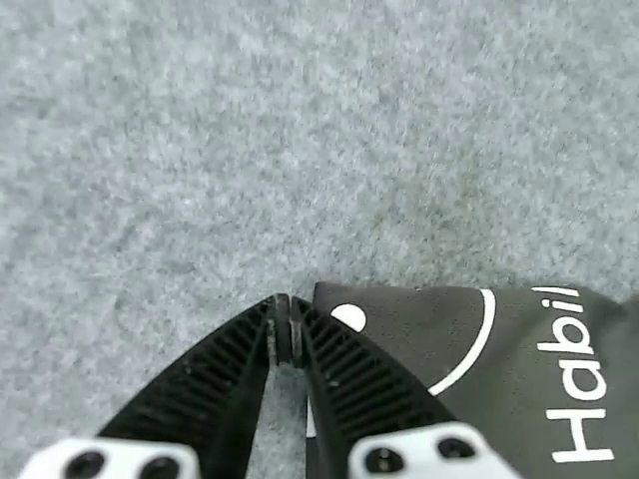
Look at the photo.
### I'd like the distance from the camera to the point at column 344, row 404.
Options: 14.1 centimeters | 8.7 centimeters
8.7 centimeters

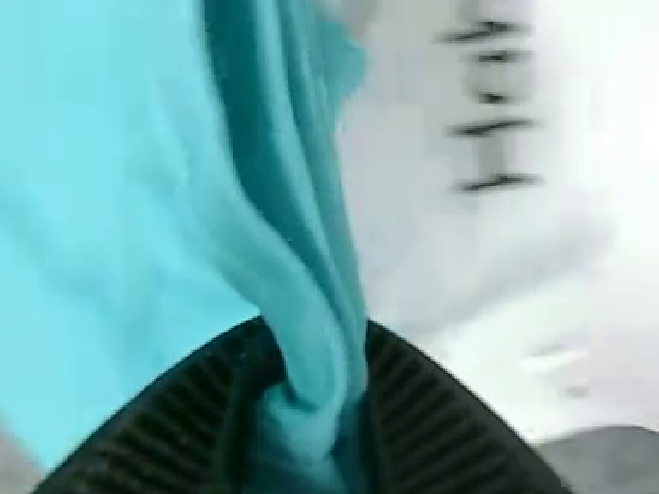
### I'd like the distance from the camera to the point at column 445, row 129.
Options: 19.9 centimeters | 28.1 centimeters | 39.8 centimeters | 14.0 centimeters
19.9 centimeters

